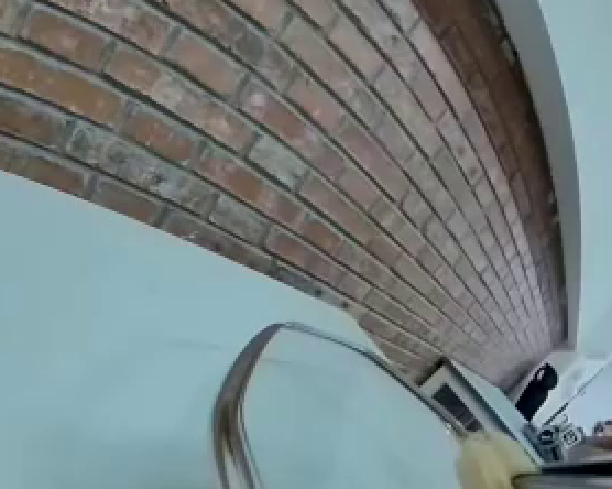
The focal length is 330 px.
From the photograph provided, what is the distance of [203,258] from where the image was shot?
44.4 centimetres

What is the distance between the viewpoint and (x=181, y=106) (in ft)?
1.564

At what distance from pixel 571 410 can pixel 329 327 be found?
4.261m

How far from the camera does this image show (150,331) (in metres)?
0.232

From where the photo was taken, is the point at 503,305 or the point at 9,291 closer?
the point at 9,291

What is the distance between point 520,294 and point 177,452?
162.9cm

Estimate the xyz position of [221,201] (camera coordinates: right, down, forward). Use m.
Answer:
(-0.141, -0.076, 0.571)

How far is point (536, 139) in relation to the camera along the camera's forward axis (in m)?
0.909

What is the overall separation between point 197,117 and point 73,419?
0.463 m

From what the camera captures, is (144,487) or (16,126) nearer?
(144,487)

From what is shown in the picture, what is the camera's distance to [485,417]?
1130 mm

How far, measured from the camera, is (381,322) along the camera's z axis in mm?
977

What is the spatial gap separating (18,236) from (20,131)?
259 millimetres

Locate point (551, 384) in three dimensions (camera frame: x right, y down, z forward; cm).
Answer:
(185.2, 89.4, 206.0)

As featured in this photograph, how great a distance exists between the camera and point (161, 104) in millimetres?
462

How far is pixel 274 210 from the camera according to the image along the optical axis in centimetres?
63.0

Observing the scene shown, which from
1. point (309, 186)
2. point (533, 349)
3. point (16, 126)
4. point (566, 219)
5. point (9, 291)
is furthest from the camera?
point (533, 349)

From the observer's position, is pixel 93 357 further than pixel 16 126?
No

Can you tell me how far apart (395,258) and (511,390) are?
243.9 cm

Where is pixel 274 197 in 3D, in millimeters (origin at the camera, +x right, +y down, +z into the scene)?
(-56, -86, 619)

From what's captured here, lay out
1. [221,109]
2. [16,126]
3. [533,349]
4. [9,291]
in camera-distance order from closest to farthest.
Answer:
[9,291] → [16,126] → [221,109] → [533,349]

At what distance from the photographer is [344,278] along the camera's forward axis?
2.648 feet

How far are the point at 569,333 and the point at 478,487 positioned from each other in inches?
108.56
